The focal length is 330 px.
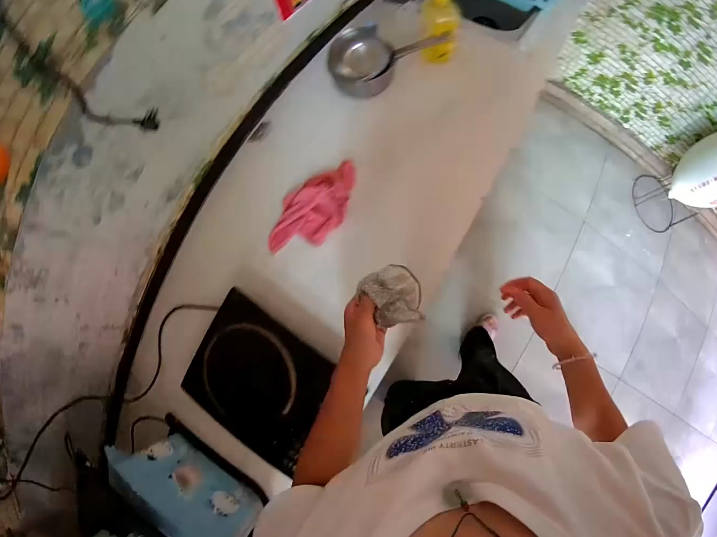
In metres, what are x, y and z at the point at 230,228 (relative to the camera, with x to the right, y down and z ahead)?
(-0.303, -0.095, 0.735)

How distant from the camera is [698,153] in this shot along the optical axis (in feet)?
2.845

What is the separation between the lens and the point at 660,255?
1.286 m

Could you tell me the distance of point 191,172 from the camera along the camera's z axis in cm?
68.0

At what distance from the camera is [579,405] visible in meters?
0.355

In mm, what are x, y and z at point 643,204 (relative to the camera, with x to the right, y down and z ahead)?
(1560, -389, 1303)

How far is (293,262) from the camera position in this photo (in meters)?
0.701

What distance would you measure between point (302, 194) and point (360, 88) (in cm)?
28.9

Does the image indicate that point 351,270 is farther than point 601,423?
Yes

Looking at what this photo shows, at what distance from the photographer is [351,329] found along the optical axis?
440mm

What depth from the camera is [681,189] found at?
37.29 inches

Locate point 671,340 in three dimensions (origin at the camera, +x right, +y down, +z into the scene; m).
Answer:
(1.786, 0.403, 1.223)

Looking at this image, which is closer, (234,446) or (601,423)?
(601,423)

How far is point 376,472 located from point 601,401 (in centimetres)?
32.1

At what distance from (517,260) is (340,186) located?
1.046m

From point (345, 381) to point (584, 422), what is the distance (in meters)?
0.343

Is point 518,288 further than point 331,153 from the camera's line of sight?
No

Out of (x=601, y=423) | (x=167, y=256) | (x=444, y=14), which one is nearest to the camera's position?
(x=601, y=423)

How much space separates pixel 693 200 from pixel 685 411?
130.2 centimetres

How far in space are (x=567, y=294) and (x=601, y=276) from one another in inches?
8.51

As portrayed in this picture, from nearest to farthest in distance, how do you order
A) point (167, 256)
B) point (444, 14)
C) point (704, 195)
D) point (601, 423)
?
1. point (601, 423)
2. point (444, 14)
3. point (167, 256)
4. point (704, 195)

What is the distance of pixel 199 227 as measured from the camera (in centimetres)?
75.9

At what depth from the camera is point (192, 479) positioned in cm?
55.5
